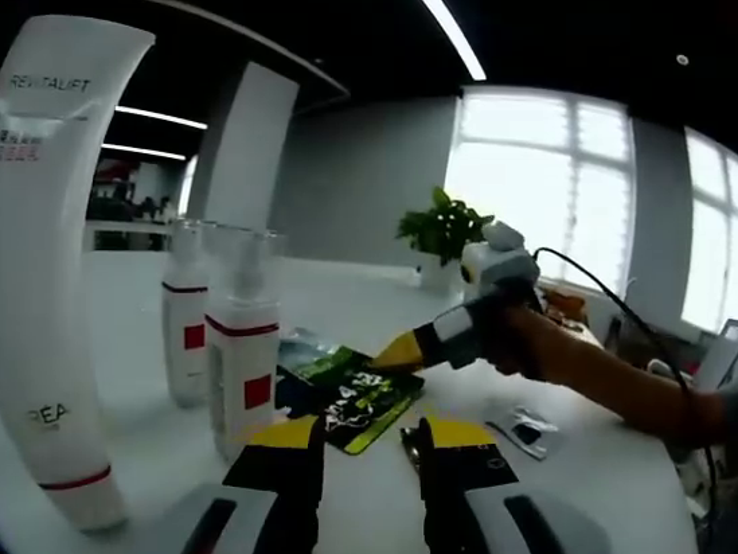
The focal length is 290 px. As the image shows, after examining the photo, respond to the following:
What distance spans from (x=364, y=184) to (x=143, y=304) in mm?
2799

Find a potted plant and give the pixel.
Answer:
[442, 226]

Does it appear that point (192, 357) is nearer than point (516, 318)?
Yes

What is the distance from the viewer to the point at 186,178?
4.161 m

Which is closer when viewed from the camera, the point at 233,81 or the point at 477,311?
the point at 477,311

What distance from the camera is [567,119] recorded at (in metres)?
1.762

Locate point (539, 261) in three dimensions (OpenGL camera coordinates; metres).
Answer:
(1.372, 0.137, -2.002)

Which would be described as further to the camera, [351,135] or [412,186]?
[351,135]

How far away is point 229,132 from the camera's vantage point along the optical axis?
2.196m

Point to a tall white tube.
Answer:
(42, 258)

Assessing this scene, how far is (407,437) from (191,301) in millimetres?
161

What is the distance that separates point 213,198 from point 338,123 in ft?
5.896

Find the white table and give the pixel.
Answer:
(364, 305)

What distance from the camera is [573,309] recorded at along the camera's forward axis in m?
0.949

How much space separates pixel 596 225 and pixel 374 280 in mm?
1979

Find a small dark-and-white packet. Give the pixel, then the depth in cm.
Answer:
(523, 430), 18.4 cm

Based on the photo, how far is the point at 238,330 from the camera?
0.334ft

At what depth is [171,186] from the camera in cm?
410.6

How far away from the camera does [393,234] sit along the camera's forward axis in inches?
106.01

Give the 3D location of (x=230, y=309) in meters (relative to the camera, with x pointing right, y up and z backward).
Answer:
(-0.054, -0.012, -0.101)

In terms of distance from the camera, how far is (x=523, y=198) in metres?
2.058
